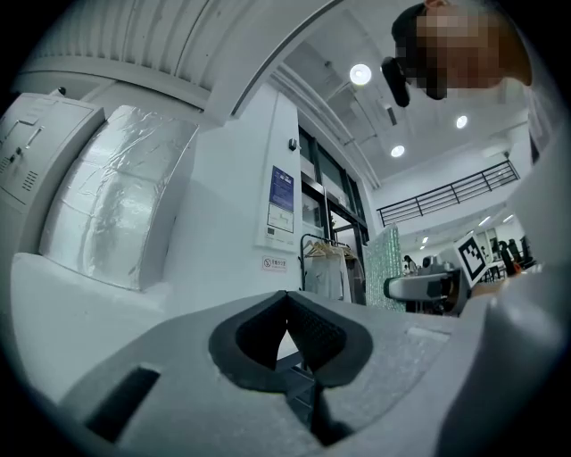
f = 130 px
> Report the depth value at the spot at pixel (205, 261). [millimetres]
approximately 736 millimetres
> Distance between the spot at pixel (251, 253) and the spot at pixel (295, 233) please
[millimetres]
approximately 509 millimetres
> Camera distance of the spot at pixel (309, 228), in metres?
approximately 2.145 metres
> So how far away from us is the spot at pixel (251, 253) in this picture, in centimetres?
approximately 96.5 centimetres
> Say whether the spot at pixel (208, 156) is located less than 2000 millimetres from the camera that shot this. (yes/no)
yes
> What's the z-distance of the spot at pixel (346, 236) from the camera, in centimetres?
approximately 349.7 centimetres
